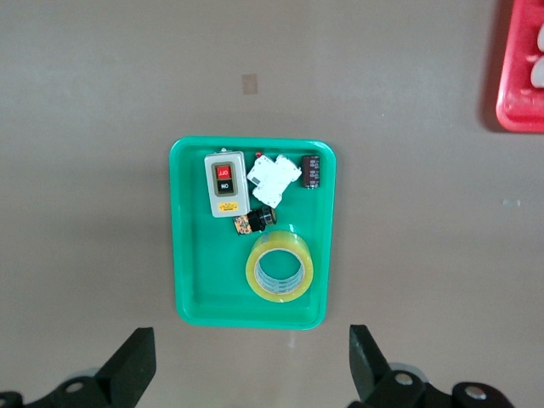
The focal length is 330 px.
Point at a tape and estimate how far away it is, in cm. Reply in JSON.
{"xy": [273, 289], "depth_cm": 55.7}
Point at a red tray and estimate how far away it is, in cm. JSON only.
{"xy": [520, 102], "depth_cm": 50.5}
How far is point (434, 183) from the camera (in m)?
0.54
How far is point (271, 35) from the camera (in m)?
0.50
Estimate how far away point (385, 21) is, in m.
0.49
